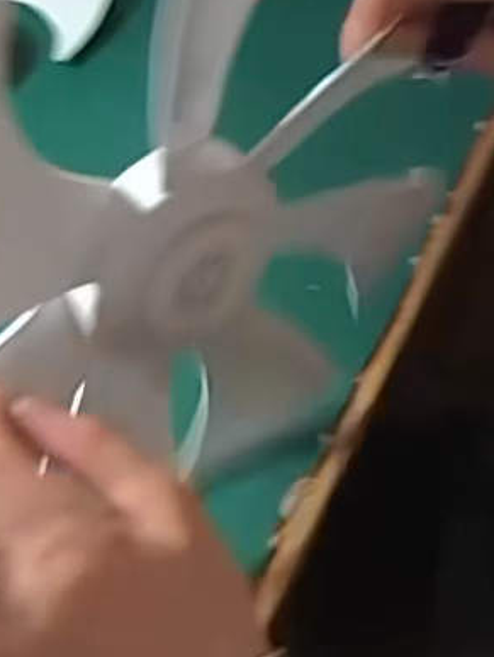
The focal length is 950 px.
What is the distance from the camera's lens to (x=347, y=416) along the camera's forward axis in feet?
1.558

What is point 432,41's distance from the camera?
317 millimetres

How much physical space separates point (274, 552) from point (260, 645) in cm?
14.6

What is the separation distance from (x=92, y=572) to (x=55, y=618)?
0.015 meters

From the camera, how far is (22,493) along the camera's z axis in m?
0.268

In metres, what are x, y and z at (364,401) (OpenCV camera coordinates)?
(0.057, 0.034, 0.479)

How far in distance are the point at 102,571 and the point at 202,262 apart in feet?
0.364

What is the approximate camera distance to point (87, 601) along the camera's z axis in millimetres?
270

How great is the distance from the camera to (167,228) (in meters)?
0.316

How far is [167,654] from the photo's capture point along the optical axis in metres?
0.284

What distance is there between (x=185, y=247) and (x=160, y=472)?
76mm

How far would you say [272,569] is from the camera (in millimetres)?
448

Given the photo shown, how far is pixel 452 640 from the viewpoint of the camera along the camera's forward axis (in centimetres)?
45.7

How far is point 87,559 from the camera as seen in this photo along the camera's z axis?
26.7 cm

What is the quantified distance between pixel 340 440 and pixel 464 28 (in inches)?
8.75

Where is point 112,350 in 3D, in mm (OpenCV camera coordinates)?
(-47, 7, 339)

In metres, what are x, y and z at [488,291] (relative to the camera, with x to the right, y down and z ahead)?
(0.297, -0.049, 1.189)
